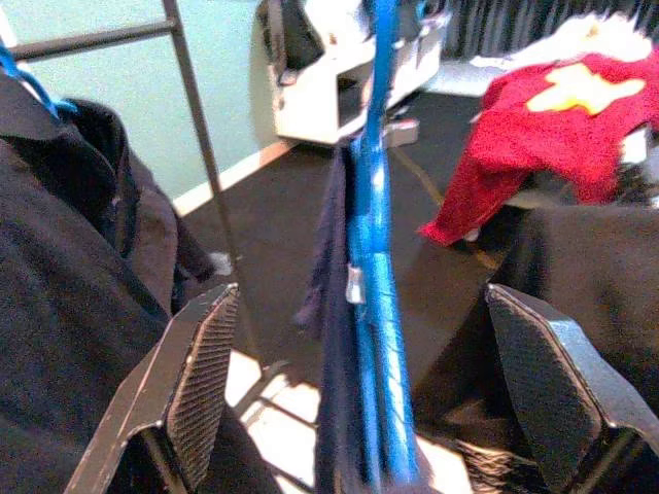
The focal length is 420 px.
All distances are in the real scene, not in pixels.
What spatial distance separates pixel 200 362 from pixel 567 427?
0.070 metres

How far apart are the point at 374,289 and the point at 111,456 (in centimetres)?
11.1

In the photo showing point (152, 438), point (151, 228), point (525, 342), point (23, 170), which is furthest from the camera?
point (151, 228)

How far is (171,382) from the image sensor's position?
0.244 feet

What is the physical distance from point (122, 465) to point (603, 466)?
78mm

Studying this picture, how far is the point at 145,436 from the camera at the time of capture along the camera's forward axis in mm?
67

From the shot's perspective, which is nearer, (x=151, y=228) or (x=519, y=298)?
(x=519, y=298)

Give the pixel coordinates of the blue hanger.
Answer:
[376, 258]

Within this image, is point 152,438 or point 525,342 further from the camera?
point 525,342

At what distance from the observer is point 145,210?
1.183ft

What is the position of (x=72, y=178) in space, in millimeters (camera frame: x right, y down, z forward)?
(-170, -41, 277)

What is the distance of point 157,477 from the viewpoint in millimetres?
69

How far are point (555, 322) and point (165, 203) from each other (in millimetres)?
358

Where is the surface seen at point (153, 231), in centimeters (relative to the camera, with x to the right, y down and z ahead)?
(-15.2, -0.8, 36.2)

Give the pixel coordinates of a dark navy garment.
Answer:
[332, 340]

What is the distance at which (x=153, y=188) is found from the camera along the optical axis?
1.243 ft

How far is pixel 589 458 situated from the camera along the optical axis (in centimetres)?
7.0

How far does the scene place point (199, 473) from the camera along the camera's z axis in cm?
7.8

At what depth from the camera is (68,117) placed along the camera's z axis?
1.020 feet
